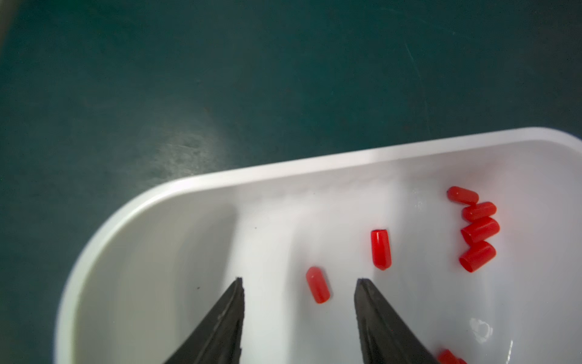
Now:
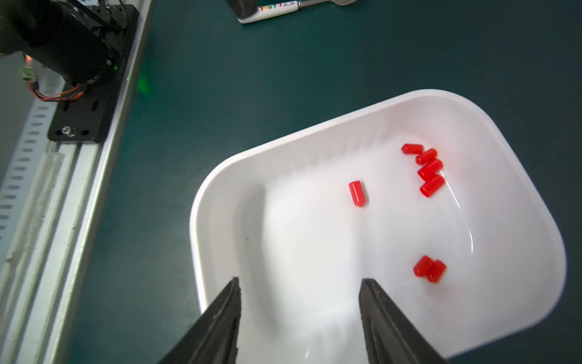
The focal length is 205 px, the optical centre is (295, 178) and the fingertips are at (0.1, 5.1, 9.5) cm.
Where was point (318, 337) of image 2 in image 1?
out of view
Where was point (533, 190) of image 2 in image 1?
out of view
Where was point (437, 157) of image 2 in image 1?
[493, 216]
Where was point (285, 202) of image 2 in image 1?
[267, 238]
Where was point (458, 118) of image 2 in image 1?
[566, 178]
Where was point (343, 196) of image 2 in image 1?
[358, 244]
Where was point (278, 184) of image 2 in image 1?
[261, 209]
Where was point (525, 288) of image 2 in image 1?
out of view
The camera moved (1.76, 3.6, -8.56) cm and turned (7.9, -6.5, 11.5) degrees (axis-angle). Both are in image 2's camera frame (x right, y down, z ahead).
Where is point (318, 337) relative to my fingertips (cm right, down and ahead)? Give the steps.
Same point in image 1: out of view, so can't triangulate
Depth ≈ 19.1 cm
Right of the camera ≈ 2.2 cm
Down from the camera ≈ 13.9 cm
Offset = (right, down, depth) − fingertips = (2.2, 13.9, 19.1) − (0.1, 5.1, 9.5) = (2.1, 8.8, 9.6) cm
Between the fingers? no
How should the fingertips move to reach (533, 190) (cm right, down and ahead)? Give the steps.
Same point in image 1: out of view, so can't triangulate
Depth ≈ 15.7 cm
Right of the camera = (x − centre x) × depth ÷ focal length = (533 − 295) × 15.7 ÷ 205 = 18.2 cm
Down from the camera = (y − centre y) × depth ÷ focal length = (190 − 178) × 15.7 ÷ 205 = 0.9 cm
Offset = (right, down, depth) − fingertips = (18.2, 0.9, 15.7) − (0.1, 5.1, 9.5) = (18.1, -4.2, 6.2) cm
Between the fingers? no
